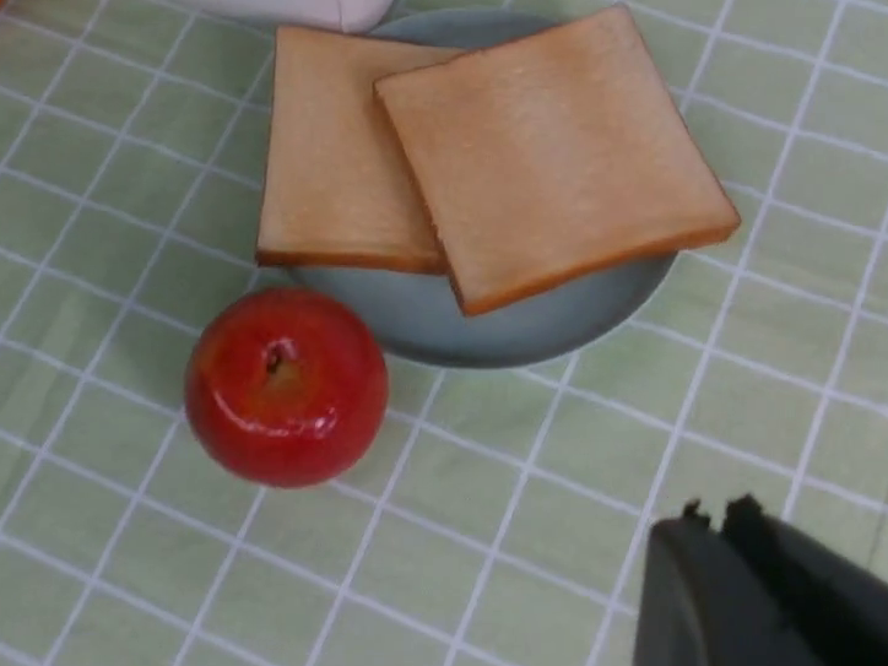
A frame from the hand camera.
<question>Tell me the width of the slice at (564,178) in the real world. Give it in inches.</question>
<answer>4.5 inches</answer>
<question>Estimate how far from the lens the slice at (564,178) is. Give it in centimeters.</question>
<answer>46.3 centimeters</answer>
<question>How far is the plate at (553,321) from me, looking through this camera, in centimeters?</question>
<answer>47.5 centimeters</answer>
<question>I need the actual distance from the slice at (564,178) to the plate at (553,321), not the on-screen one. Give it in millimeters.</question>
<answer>61 millimeters</answer>
